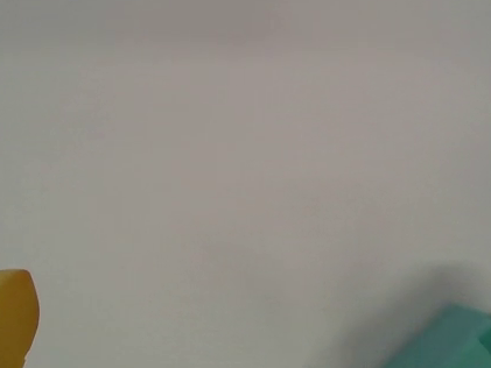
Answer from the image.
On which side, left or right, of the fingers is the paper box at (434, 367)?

Right

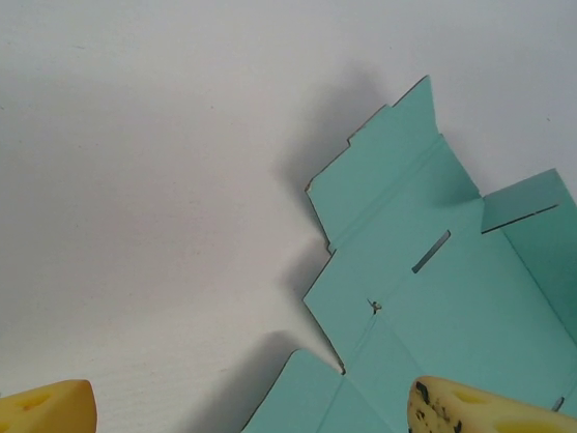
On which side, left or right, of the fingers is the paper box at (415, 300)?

Right

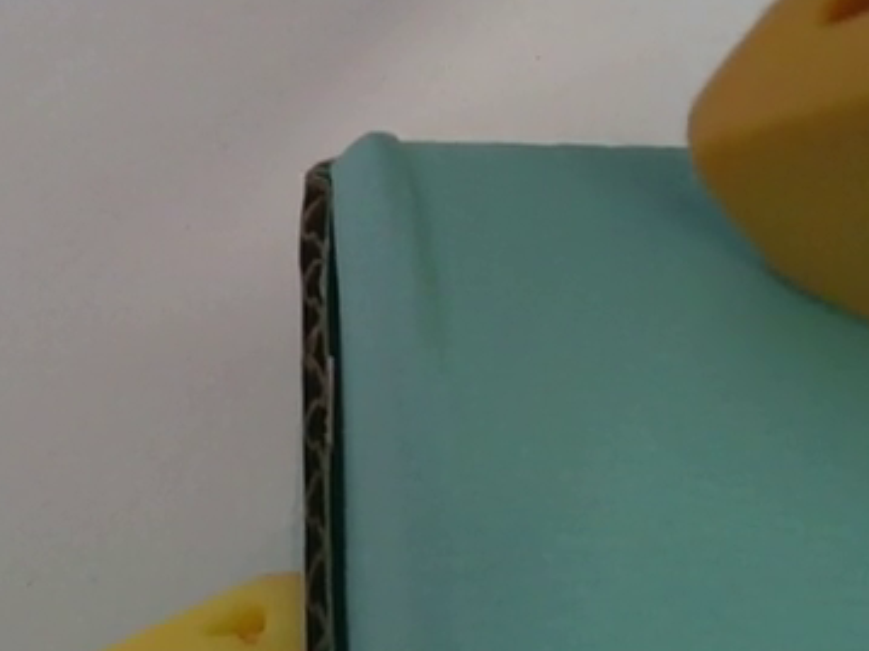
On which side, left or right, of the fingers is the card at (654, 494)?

Right

